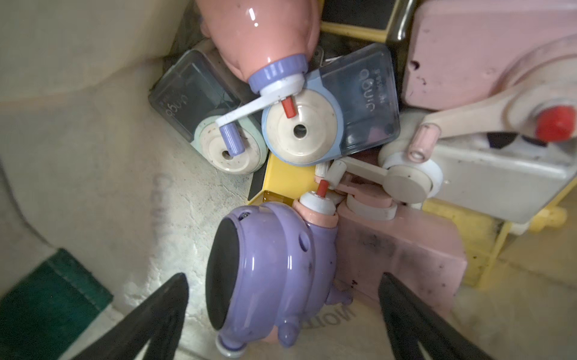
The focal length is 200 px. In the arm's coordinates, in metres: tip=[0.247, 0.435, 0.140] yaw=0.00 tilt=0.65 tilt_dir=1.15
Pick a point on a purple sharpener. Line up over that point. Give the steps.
Purple sharpener: at (271, 266)
Going straight down, the gripper lands at: (278, 281)
Gap right in the picture ≈ -0.004 m
Gap up in the picture ≈ 0.008 m
Picture right, in the arm's axes = (cos(yaw), sin(yaw)) = (cos(0.00), sin(0.00)) = (1.000, 0.000)
Picture up, in the arm's axes = (-sin(yaw), cos(yaw)) = (0.000, 1.000)
Move = gap right × picture right + gap up × picture up = -0.004 × (1.000, 0.000) + 0.008 × (0.000, 1.000) = (-0.004, 0.008) m
Target = tip + move = (0.247, 0.435) + (-0.004, 0.008) = (0.243, 0.443) m
Length of the move = √((-0.004)² + 0.008²) = 0.009 m
Lined up before the move (within 0.02 m)? 0.009 < 0.02, so yes
